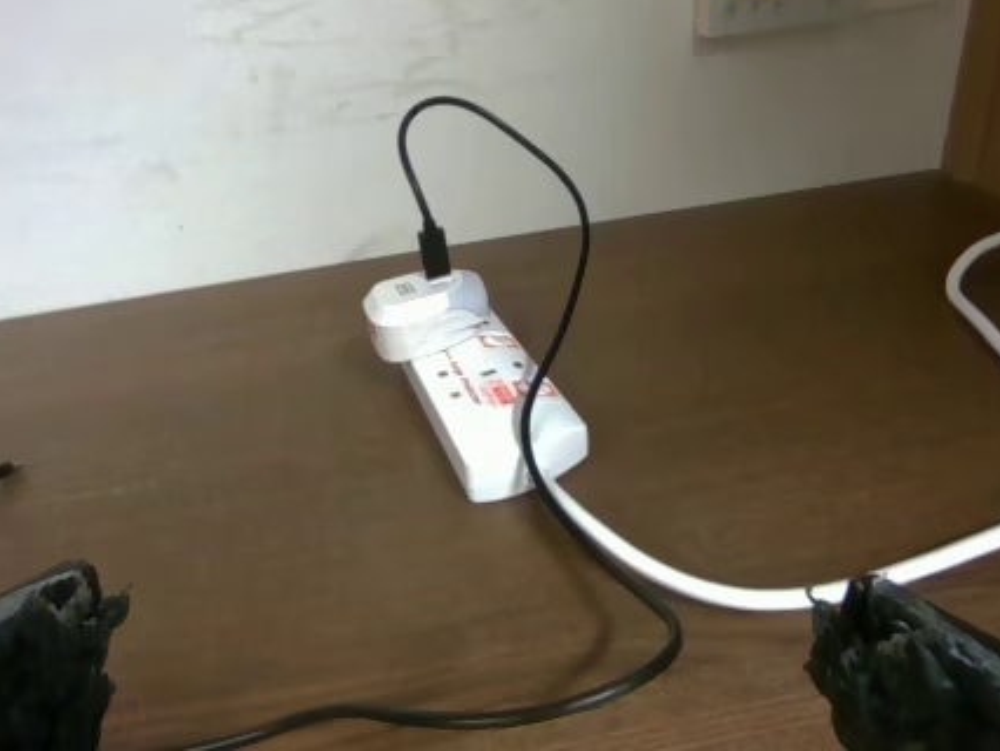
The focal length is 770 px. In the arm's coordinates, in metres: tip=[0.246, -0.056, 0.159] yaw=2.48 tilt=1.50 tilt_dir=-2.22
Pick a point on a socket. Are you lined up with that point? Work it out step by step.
Socket: at (480, 388)
Where the gripper would land if lowered vertically: below the image
Gap right in the image ≈ -0.017 m
Gap up in the image ≈ 0.273 m
Image right, in the arm's axes = (cos(yaw), sin(yaw)) = (cos(2.48), sin(2.48)) = (-0.789, 0.614)
Image up, in the arm's axes = (-sin(yaw), cos(yaw)) = (-0.614, -0.789)
Move = gap right · image right + gap up · image up = -0.017 · (-0.789, 0.614) + 0.273 · (-0.614, -0.789) = (-0.154, -0.226) m
New position = tip + move = (0.246, -0.056) + (-0.154, -0.226) = (0.092, -0.282) m
Distance to move = √((-0.154)² + (-0.226)²) = 0.273 m
Lined up (within 0.02 m)? 0.273 ≥ 0.02, so no
